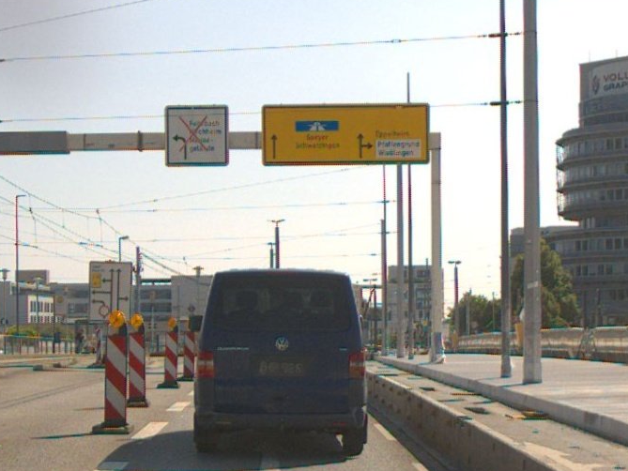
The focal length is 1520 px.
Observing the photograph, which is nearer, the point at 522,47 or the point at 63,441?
the point at 63,441

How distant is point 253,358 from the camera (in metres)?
15.3

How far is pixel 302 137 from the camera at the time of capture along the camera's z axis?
174ft

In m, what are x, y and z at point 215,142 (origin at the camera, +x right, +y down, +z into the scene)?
(-3.43, -3.10, 52.87)

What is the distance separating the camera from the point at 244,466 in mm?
14735

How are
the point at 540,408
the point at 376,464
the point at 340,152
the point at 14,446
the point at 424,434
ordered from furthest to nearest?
1. the point at 340,152
2. the point at 540,408
3. the point at 424,434
4. the point at 14,446
5. the point at 376,464

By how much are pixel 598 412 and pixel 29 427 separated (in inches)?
309

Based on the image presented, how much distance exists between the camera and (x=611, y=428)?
20310mm

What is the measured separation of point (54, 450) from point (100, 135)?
1470 inches

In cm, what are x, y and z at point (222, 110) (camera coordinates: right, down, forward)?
(-317, -416, 5297)

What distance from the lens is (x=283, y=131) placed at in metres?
52.9

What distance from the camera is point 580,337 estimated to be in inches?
2151

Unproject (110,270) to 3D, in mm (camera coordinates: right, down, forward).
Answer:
(-7070, 1170, 52458)

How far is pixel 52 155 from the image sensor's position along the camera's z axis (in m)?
52.9

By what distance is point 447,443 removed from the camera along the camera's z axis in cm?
1523

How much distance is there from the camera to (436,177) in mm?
53185

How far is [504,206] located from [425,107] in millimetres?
17519

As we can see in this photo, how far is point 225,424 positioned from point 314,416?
0.91 m

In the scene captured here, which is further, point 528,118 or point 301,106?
point 301,106

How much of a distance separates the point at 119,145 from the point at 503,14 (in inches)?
800

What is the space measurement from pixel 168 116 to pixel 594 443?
1407 inches

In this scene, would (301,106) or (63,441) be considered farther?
(301,106)

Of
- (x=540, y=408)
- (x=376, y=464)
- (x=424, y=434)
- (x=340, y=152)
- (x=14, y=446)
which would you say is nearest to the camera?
(x=376, y=464)
